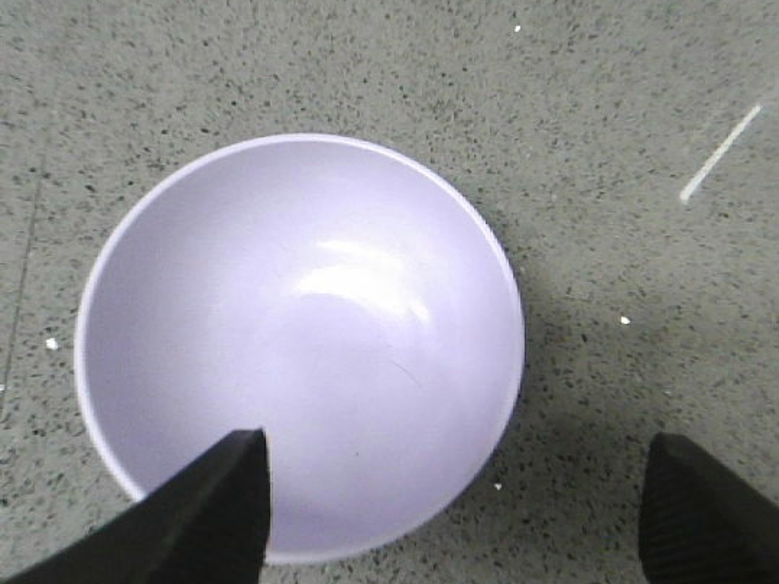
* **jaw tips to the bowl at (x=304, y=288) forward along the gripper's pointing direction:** 15.1 cm
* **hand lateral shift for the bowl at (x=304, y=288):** left: 5.7 cm
